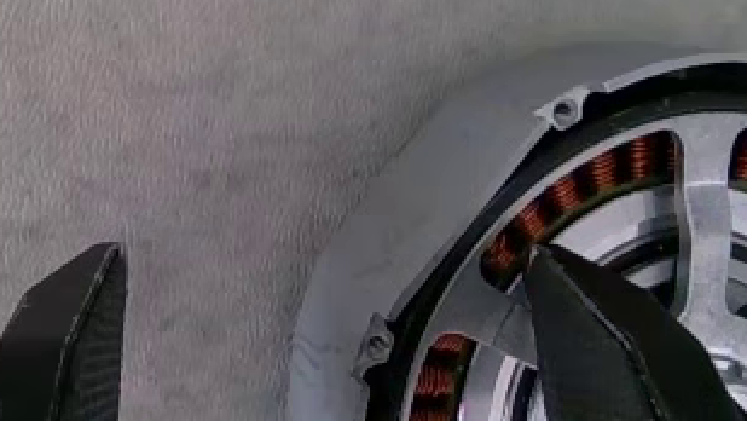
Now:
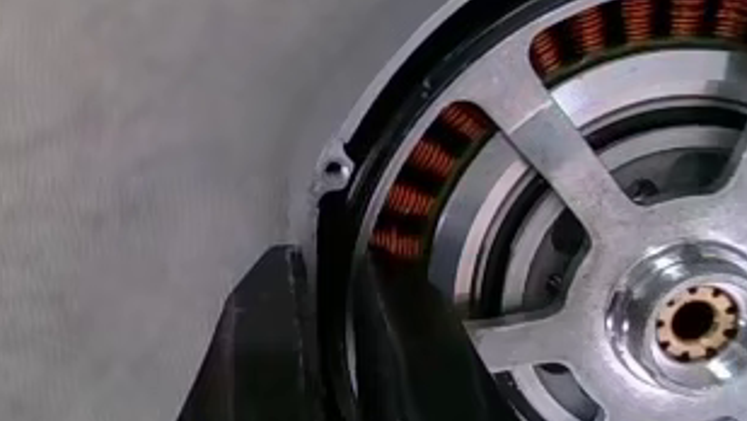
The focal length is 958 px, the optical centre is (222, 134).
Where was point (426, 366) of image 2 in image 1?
on the gripper
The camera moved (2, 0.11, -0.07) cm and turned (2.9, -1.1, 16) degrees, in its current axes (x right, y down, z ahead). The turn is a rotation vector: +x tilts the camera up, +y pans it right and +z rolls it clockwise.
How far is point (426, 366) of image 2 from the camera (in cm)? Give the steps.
In image 1: it moves with the camera, so can't triangulate
Depth ≈ 7.8 cm
